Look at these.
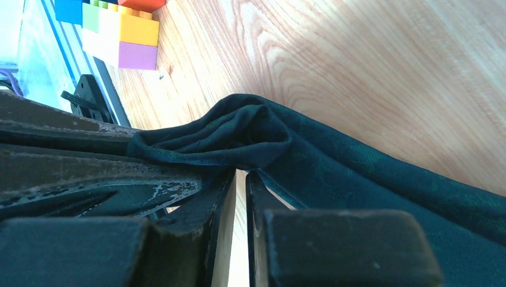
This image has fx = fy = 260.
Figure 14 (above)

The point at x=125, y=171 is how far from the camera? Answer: Somewhere near 8.0 centimeters.
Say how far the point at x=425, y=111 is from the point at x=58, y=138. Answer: I'd say 13.0 centimeters.
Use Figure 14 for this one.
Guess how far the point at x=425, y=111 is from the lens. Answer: 10.4 centimeters or so.
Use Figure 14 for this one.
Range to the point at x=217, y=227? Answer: 8.4 centimeters, roughly.
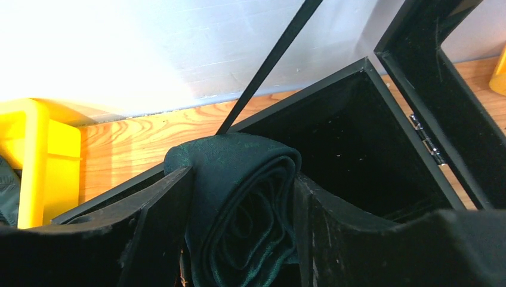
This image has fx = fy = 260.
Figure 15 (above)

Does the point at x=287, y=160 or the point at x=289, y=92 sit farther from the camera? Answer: the point at x=289, y=92
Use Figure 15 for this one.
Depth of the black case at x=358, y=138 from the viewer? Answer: About 21.4 centimeters from the camera.
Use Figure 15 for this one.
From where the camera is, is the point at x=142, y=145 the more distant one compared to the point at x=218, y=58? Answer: yep
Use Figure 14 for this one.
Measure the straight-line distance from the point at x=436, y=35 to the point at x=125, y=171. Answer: About 12.4 centimeters.
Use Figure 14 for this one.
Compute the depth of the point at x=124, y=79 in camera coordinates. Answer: It's roughly 25.0 centimeters from the lens.
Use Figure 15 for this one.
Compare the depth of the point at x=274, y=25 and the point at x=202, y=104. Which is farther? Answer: The point at x=202, y=104 is the farther one.
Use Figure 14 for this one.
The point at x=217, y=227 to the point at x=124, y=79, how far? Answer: Around 22.0 centimeters.
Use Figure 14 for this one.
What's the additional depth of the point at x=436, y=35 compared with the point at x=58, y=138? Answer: Roughly 2.7 centimeters.
